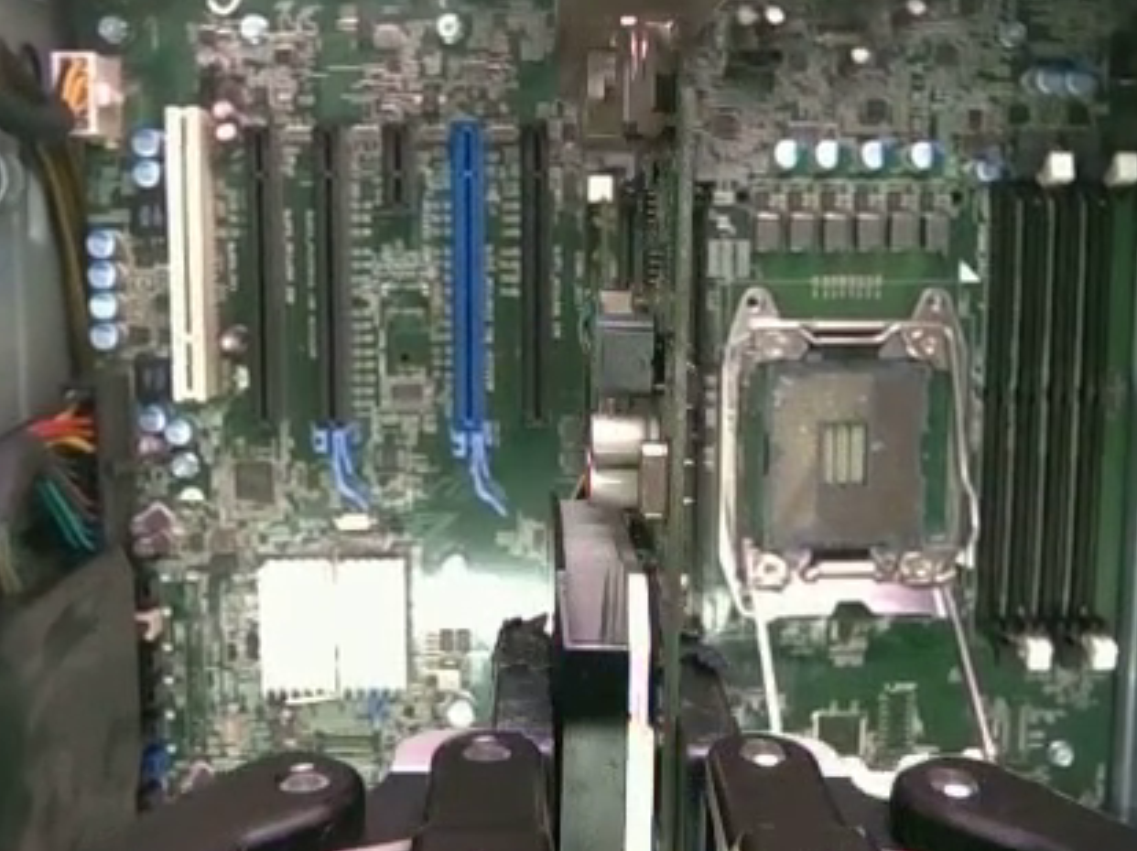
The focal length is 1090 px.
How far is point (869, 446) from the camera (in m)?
0.335
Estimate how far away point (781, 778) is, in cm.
10.2
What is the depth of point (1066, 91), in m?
0.327
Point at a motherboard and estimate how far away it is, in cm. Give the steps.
Location: (374, 267)
Edges: (93, 345), (1123, 357)
Apparent size = √((1123 - 93)² + (357 - 345)²) = 1030 px
True size ≈ 31.5 cm
Depth = focal length · true size / apparent size = 1090 · 31.5 / 1030 = 33.3 cm
